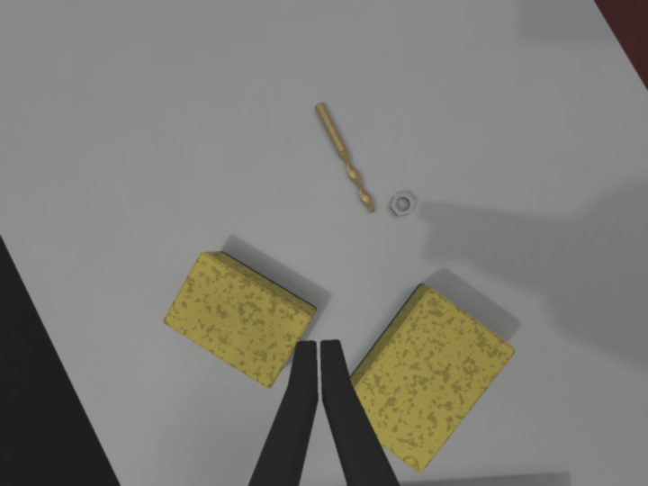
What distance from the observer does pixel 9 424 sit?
0.460 m

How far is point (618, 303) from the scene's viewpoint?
25.5cm

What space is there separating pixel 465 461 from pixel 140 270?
0.296m

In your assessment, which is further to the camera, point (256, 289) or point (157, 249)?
point (157, 249)

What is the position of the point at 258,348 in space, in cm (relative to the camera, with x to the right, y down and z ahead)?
(-4.5, 7.3, 24.2)

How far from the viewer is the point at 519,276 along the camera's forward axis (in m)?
0.261

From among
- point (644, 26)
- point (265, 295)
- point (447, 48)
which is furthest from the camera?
point (644, 26)

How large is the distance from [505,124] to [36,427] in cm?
67.7

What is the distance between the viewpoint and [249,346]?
0.242 meters

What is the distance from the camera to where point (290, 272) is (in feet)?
0.911

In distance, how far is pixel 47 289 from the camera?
0.976ft

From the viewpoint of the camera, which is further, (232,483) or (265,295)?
(232,483)

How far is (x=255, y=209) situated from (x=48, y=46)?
229 millimetres

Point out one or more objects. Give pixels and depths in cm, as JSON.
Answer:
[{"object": "nut", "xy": [407, 199], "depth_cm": 26.4}, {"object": "sponge", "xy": [427, 375], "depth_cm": 23.0}]

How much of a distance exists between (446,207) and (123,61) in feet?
0.950

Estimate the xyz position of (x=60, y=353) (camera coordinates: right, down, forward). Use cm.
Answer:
(-22.3, 9.3, 29.6)

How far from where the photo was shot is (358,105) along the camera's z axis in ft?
0.896

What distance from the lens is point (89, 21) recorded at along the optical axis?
295 millimetres
